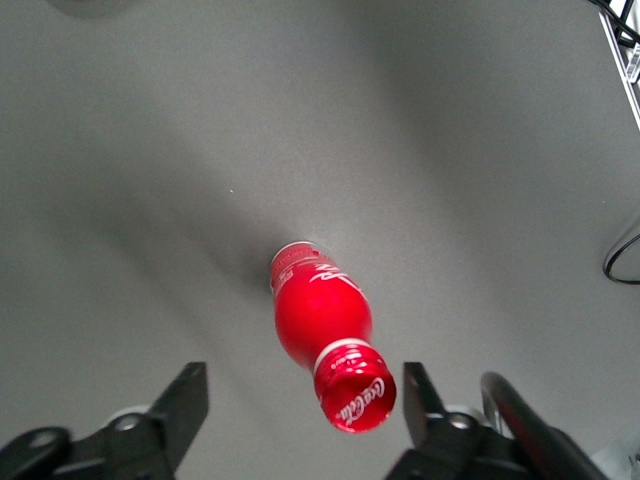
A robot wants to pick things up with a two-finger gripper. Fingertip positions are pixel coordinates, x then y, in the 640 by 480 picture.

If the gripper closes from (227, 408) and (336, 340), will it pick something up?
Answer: No

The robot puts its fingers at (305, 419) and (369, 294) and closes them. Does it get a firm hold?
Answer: Yes

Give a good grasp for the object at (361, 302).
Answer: [[276, 377], [381, 309]]

